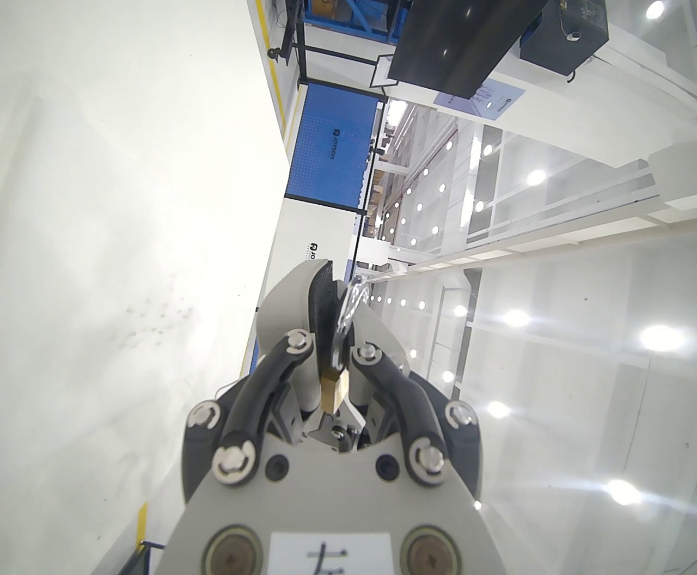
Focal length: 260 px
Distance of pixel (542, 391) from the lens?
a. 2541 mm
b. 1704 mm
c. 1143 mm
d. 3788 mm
d
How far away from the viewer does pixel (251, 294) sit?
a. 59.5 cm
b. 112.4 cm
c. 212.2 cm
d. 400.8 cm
a
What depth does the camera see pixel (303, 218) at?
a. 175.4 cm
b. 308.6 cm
b
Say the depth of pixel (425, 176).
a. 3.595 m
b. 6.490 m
b
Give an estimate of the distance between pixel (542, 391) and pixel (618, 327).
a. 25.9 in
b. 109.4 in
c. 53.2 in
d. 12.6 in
c
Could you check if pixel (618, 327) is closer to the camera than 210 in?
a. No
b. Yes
b
